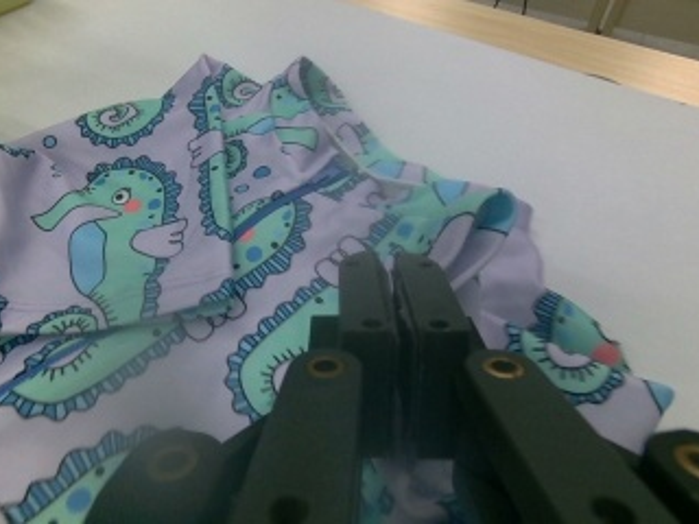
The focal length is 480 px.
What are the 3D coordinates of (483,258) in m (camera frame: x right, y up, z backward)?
(0.050, 0.001, -0.177)

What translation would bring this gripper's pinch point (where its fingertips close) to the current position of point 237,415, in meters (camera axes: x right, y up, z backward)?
(-0.043, -0.041, -0.038)

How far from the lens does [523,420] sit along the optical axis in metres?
0.061

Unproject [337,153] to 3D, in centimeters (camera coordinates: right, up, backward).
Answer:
(-0.6, 5.1, -22.4)

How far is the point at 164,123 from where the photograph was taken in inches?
9.13

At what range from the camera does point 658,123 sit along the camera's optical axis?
256 millimetres

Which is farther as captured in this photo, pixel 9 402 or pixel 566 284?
pixel 566 284

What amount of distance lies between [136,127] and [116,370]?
12.8 cm

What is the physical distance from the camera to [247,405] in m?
0.153

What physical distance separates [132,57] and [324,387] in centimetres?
29.9

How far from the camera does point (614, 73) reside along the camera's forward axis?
32.3 cm

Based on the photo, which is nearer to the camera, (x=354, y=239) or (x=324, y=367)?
(x=324, y=367)

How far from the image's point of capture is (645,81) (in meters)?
0.316

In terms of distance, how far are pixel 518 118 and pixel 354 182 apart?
0.106m

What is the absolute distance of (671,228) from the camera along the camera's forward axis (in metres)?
0.208

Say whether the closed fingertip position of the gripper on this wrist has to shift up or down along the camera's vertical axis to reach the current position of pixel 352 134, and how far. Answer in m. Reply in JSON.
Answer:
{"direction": "up", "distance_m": 0.073}

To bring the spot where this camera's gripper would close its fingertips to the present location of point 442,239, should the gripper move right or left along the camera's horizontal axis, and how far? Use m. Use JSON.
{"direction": "right", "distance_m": 0.029}

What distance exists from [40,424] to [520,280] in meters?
0.166

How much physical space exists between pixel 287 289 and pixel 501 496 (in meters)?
0.126

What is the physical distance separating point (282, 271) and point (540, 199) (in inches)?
4.82

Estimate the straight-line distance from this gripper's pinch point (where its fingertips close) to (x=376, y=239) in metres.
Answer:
0.083

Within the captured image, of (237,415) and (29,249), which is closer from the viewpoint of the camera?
(237,415)

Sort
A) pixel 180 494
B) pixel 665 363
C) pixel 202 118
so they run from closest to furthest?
pixel 180 494 → pixel 665 363 → pixel 202 118

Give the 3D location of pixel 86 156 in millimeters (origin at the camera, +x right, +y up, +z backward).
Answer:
(-126, 51, -224)

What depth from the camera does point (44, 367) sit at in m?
0.156

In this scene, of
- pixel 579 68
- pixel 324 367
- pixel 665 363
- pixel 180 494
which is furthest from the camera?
pixel 579 68

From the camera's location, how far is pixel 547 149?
241 mm
